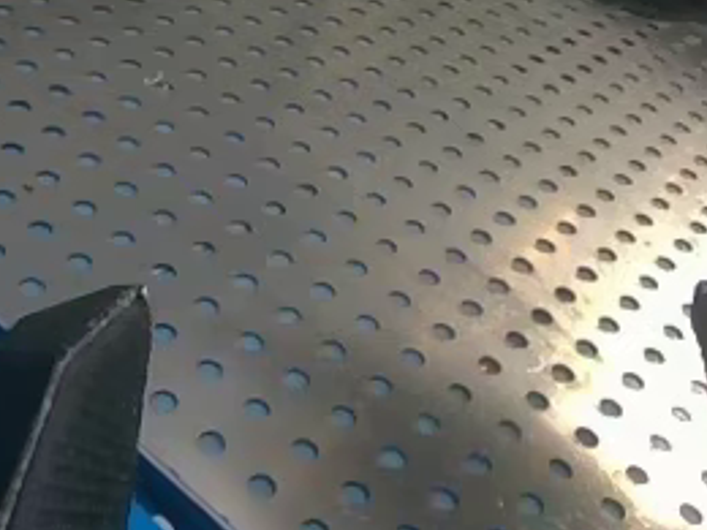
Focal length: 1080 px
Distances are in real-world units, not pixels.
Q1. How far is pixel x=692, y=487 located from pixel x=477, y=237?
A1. about 3.8 inches

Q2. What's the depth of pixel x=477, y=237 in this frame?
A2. about 12.6 inches

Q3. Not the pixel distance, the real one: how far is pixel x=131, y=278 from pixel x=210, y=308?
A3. about 0.8 inches

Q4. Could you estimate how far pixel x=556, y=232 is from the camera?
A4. about 13.1 inches

